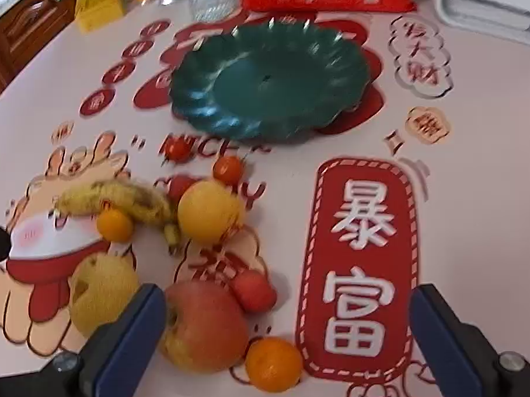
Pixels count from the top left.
(1) The yellow box near (99, 6) is the destination. Which way should the red-yellow apple near (206, 335) be pushed: left or right?
Solution: left
(2) Which way does the red-yellow apple near (206, 335) need to move relative to the camera to reach the banana near (145, 203), farther or closer?
Solution: farther
(3) Is it left or right that the banana near (145, 203) needs to move in order to be horizontally centred in the image?
Solution: right
(4) From the camera's view, does the yellow box near (99, 6) sit to the right or to the left of the round yellow fruit near (209, 214)?
Solution: left
(5) Is the round yellow fruit near (209, 214) too broad to fit between fingers with a 0.076 metres opening? Yes or no?
Solution: No.
(6) Seen from the camera, does the red-yellow apple near (206, 335) appear closer or farther than the yellow box near (99, 6)?
Solution: closer
(7) If the robot picked up the yellow box near (99, 6) and carried it over to the red-yellow apple near (206, 335), would it move up or down in the image?
Solution: down
(8) Camera-relative depth: does the round yellow fruit near (209, 214) move closer or farther to get to the yellow box near (99, 6)?
Solution: farther
